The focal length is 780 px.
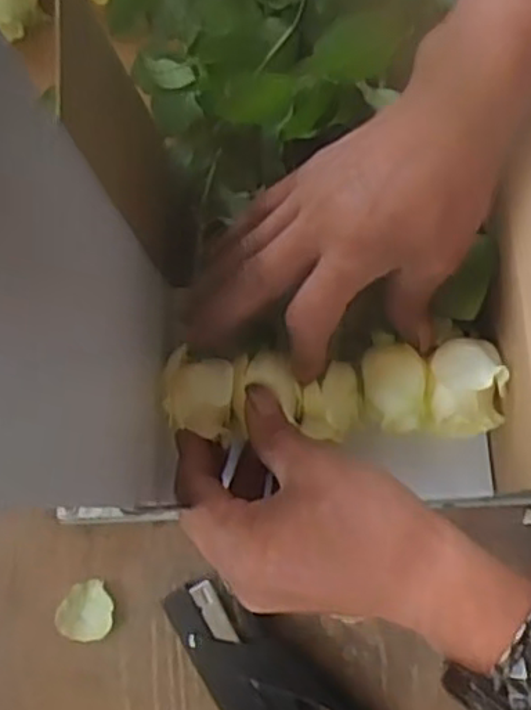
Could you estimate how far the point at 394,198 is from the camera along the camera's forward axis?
13.44 inches

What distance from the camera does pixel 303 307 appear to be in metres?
0.35

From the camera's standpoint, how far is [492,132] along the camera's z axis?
34.3 cm

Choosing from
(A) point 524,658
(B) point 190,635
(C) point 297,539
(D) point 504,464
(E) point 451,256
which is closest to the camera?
(A) point 524,658

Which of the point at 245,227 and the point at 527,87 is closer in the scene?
the point at 527,87

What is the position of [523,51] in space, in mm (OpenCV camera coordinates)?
(113, -132, 330)

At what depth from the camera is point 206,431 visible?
384 millimetres

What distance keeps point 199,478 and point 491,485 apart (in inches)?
6.35

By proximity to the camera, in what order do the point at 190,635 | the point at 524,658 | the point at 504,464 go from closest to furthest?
the point at 524,658
the point at 504,464
the point at 190,635

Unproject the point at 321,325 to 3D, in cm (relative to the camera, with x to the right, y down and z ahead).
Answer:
(2.6, -1.3, 35.8)

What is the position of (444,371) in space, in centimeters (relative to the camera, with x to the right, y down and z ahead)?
(8.8, 0.8, 38.4)

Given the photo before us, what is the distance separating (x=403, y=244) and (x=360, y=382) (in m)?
0.09

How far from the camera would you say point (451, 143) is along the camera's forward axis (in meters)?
0.34

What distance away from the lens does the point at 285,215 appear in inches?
14.61

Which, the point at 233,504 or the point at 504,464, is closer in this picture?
the point at 233,504

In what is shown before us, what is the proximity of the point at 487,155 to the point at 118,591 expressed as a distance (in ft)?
1.13

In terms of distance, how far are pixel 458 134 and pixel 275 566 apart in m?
0.20

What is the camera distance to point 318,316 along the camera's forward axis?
0.36 meters

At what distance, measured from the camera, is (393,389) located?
39.0 cm

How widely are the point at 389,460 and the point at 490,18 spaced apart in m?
0.22

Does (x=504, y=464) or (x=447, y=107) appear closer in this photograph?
(x=447, y=107)

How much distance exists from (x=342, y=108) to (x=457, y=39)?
101 mm

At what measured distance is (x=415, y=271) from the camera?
0.37 meters
